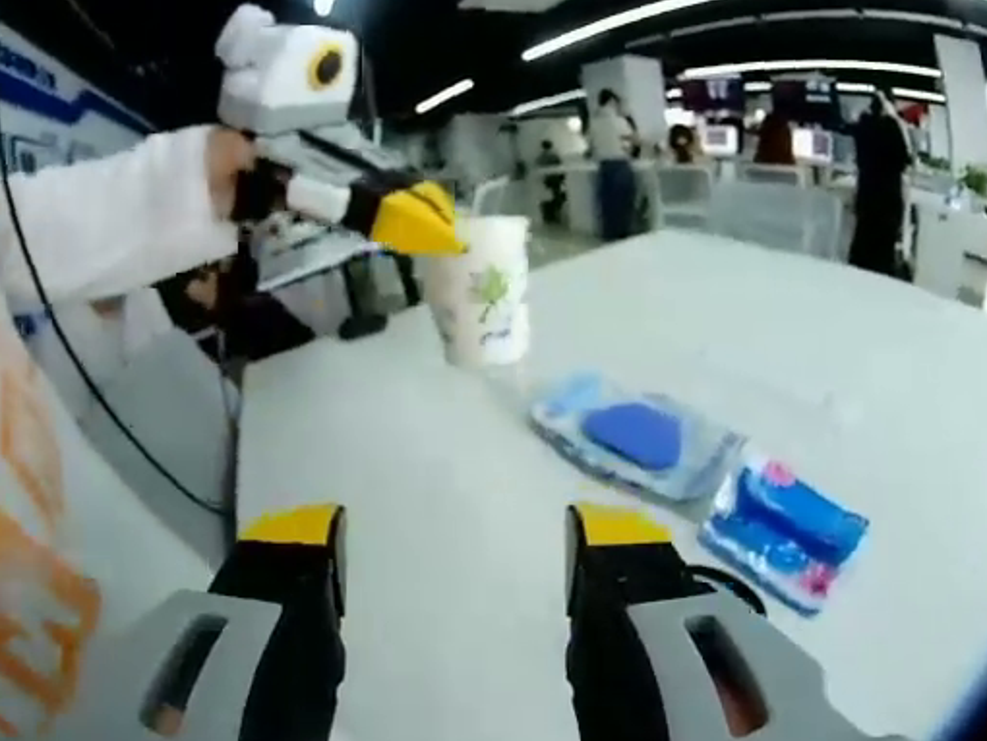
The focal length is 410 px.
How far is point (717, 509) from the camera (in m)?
0.234
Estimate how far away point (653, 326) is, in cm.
55.9
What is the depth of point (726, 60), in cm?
279.2
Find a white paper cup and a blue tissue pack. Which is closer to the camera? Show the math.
White paper cup: pixel (477, 287), depth ≈ 21.7 cm
Blue tissue pack: pixel (631, 440), depth ≈ 34.2 cm
Comparison: 21.7 < 34.2
Closer: white paper cup
